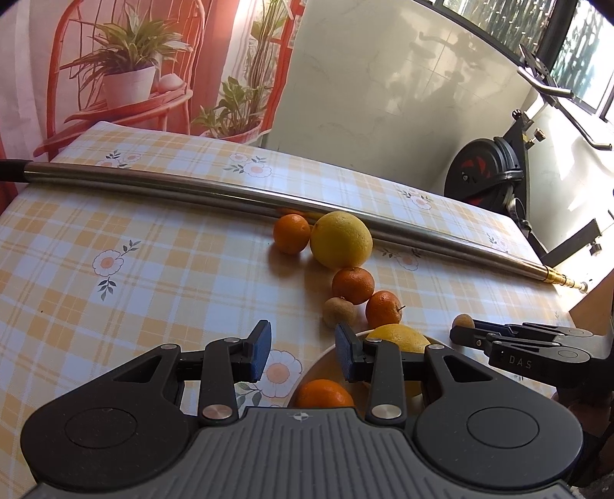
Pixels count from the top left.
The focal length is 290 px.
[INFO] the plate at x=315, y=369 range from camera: 18.3 centimeters
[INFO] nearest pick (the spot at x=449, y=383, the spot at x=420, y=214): the spot at x=449, y=383
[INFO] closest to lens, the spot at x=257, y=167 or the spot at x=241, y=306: the spot at x=241, y=306
